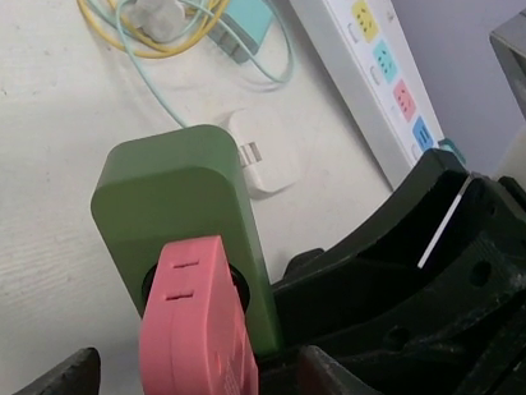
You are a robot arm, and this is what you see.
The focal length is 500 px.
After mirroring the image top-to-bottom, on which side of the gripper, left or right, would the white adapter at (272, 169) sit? right
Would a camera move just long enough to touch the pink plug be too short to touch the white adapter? yes
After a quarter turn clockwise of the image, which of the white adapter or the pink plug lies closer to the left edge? the pink plug
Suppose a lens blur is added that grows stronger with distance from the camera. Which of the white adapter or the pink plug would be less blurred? the pink plug
